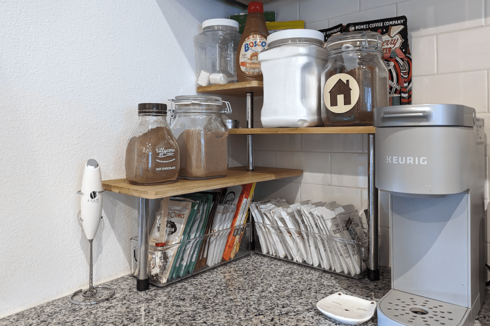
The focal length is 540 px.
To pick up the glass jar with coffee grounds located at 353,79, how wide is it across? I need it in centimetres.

10.8 centimetres

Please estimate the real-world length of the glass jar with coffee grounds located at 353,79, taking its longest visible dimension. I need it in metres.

0.157 metres

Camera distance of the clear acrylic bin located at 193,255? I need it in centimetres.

96.8 centimetres

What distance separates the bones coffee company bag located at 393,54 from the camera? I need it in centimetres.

95.9 centimetres

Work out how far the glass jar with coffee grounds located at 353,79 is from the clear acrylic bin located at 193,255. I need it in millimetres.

418 millimetres

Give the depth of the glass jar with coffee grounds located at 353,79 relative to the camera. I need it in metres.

0.869 metres

